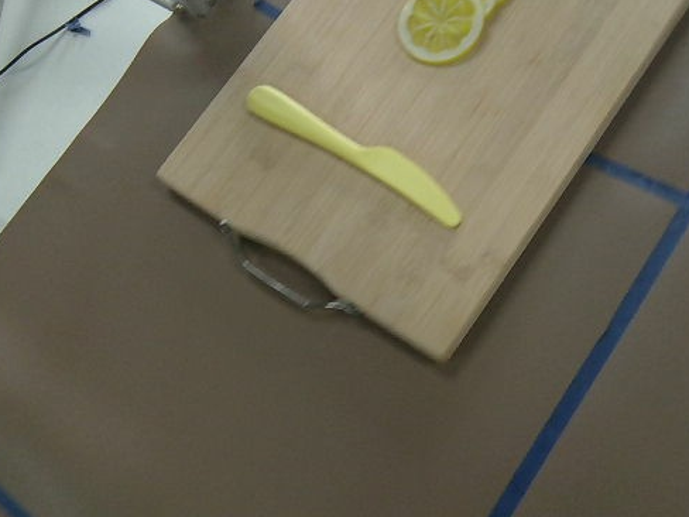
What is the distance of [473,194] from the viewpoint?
0.41 metres

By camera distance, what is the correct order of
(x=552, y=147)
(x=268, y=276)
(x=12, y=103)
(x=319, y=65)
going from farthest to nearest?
(x=12, y=103) → (x=319, y=65) → (x=268, y=276) → (x=552, y=147)

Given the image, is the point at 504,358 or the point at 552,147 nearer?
the point at 504,358

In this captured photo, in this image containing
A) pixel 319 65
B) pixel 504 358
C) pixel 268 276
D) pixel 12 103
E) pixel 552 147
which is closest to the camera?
pixel 504 358

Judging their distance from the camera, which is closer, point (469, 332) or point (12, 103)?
point (469, 332)

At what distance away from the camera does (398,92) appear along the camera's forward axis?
443mm

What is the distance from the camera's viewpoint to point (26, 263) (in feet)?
1.60

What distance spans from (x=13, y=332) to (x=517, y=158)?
0.37 meters

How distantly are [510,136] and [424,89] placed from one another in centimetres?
6.8

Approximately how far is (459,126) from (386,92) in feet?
0.19

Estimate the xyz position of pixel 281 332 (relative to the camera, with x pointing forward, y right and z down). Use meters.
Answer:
(0.420, -0.040, 0.047)

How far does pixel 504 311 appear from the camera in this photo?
38.6 cm

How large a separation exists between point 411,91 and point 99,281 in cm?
25.4

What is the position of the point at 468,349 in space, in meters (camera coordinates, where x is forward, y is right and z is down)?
(0.388, 0.074, 0.054)

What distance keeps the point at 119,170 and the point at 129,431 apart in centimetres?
18.9

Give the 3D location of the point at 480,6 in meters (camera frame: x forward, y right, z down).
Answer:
(0.438, 0.091, -0.168)

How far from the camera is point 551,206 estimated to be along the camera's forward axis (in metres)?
0.40

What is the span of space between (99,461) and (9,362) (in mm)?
104

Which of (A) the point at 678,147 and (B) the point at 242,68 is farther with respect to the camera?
(B) the point at 242,68

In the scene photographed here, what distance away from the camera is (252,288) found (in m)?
0.43

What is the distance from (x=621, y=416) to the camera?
0.35 m

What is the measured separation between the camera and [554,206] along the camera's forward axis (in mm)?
399

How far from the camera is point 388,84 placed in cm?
44.7
